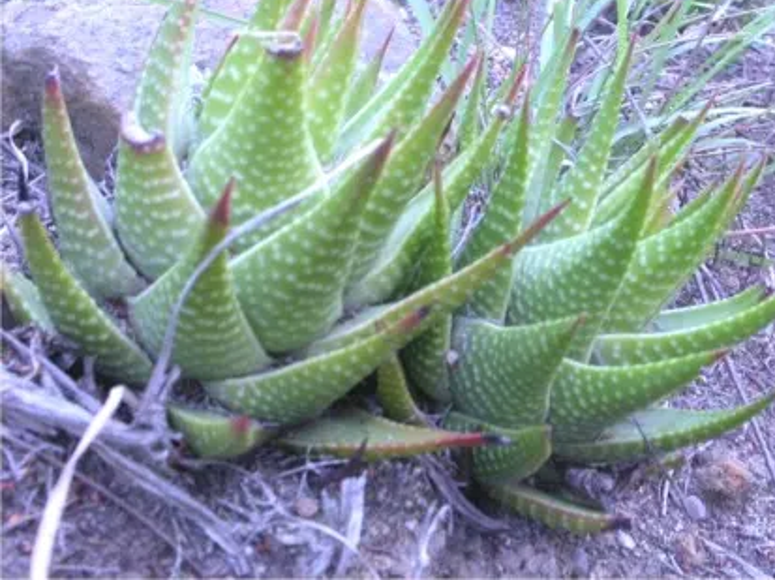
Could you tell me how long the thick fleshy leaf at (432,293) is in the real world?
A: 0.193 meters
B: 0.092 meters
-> B
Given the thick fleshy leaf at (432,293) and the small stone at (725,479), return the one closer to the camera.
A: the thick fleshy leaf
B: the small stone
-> A
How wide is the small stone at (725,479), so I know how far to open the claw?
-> 0.017 meters
